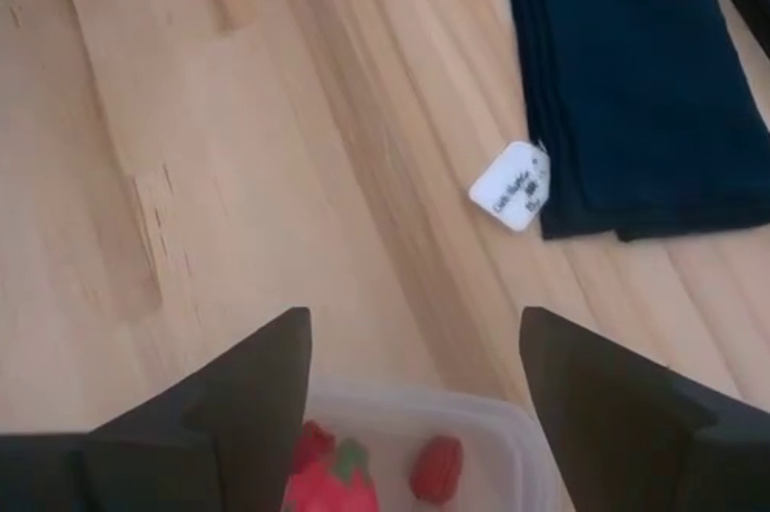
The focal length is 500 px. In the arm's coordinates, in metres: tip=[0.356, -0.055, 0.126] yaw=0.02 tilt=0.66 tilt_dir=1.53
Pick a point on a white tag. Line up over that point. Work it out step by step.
White tag: at (509, 185)
Where the gripper would land: (384, 361)
Error right in the picture ~ 0.067 m
Error up in the picture ~ 0.092 m
Picture right, in the arm's axes = (cos(yaw), sin(yaw)) = (cos(0.02), sin(0.02)) = (1.000, 0.020)
Picture up, in the arm's axes = (-sin(yaw), cos(yaw)) = (-0.020, 1.000)
Move = error right * picture right + error up * picture up = 0.067 * (1.000, 0.020) + 0.092 * (-0.020, 1.000) = (0.065, 0.093) m
New position = tip + move = (0.356, -0.055) + (0.065, 0.093) = (0.421, 0.038) m
Length of the move = sqrt(0.065**2 + 0.093**2) = 0.113 m
Lined up already (within 0.02 m)? 0.113 >= 0.02, so no
